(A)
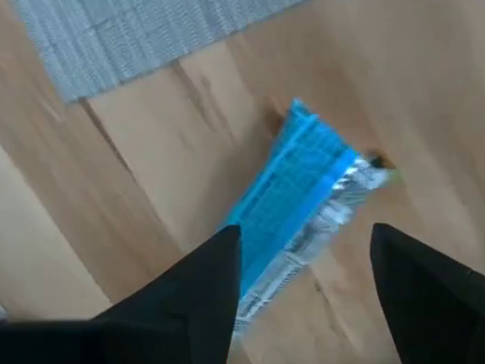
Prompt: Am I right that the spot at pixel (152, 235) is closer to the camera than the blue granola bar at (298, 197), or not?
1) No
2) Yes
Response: 1

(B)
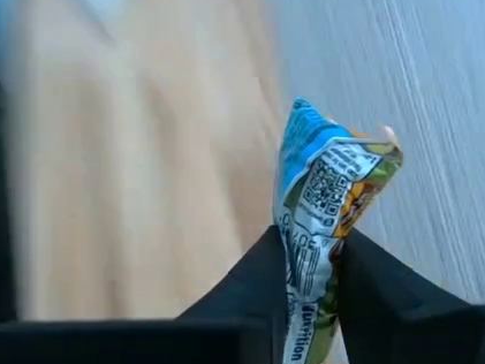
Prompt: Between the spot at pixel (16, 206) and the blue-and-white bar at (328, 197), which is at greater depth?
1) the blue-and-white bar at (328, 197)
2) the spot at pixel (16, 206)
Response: 2

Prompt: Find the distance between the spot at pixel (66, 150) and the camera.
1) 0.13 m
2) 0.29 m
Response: 2

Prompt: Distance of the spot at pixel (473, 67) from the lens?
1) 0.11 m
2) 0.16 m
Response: 2

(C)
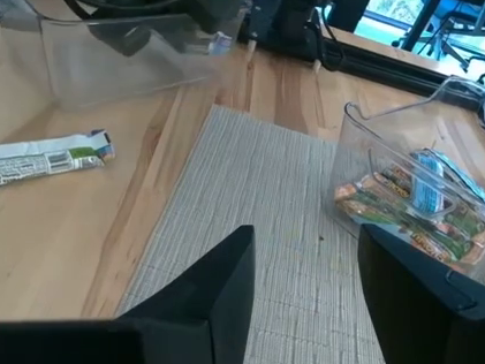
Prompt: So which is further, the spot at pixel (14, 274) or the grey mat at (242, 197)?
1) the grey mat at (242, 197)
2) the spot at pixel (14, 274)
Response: 1

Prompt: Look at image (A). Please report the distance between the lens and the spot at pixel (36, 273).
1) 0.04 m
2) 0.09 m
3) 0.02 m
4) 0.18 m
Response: 4

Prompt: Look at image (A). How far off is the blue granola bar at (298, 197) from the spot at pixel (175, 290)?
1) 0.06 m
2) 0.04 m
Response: 1

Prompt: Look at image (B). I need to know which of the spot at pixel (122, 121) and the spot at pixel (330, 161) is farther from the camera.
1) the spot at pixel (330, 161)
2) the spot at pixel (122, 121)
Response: 2

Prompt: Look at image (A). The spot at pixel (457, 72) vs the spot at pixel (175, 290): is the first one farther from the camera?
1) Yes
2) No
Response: 1

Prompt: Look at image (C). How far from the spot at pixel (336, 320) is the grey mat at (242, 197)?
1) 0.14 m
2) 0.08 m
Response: 1

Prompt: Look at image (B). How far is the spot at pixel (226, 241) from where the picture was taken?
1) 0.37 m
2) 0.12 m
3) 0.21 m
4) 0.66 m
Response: 3

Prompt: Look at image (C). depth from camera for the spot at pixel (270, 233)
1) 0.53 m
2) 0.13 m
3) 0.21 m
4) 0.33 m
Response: 4

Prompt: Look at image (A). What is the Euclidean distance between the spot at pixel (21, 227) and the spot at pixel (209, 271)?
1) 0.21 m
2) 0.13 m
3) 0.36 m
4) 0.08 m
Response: 2

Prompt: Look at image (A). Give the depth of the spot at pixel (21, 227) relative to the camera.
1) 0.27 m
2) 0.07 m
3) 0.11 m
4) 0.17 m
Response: 4

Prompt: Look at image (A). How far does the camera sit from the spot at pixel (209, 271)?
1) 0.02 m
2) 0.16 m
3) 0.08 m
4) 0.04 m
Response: 3

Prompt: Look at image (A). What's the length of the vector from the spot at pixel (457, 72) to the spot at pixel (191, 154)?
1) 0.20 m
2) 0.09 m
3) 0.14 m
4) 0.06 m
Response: 2

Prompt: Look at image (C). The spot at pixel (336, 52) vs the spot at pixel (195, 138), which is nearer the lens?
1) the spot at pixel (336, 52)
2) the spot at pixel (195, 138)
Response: 2

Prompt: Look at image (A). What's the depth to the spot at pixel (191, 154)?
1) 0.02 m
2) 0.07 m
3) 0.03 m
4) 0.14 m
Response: 4

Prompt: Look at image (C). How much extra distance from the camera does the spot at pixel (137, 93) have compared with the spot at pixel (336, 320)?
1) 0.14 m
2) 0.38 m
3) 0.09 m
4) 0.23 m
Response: 1

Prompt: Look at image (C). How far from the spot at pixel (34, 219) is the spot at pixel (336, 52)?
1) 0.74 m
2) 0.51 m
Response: 2

